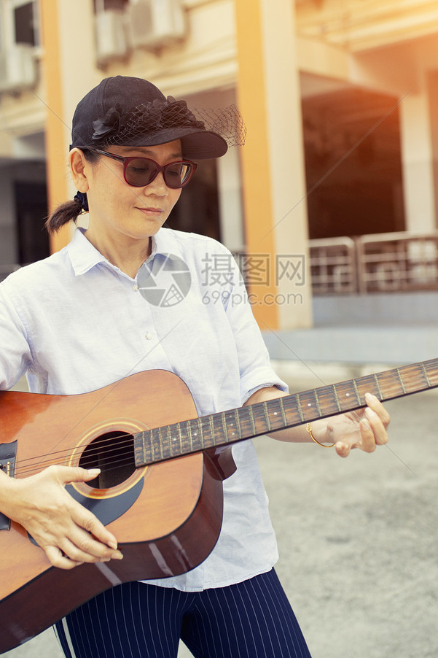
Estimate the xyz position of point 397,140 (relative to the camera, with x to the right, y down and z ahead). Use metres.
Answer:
(3.12, -3.30, 12.48)

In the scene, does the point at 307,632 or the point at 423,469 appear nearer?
the point at 307,632

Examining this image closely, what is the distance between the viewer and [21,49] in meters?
14.0

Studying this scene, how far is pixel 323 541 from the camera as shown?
3.77 metres

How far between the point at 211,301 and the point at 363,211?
16.3 metres

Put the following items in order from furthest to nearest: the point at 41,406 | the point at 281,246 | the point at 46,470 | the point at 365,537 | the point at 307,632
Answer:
the point at 281,246 > the point at 365,537 > the point at 307,632 > the point at 41,406 > the point at 46,470

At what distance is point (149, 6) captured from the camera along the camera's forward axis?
11.4 metres

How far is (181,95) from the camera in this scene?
5.28 ft

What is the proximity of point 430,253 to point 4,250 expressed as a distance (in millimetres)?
11730

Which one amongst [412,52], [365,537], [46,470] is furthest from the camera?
[412,52]

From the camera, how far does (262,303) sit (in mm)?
2349

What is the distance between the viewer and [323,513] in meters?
4.17

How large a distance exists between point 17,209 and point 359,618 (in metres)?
19.9

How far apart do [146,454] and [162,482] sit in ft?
0.24

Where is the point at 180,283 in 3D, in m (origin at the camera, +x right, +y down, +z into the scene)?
(-0.09, -0.10, 1.66)

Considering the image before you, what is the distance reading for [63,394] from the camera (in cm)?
161

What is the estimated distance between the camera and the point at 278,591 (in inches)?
63.9

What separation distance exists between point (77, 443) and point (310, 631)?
5.83 ft

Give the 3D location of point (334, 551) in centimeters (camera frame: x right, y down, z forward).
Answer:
(57, 109, 365)

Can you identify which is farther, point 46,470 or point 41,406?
point 41,406

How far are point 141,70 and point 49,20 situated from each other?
2475 mm

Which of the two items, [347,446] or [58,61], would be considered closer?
[347,446]

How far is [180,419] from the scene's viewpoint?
1530mm
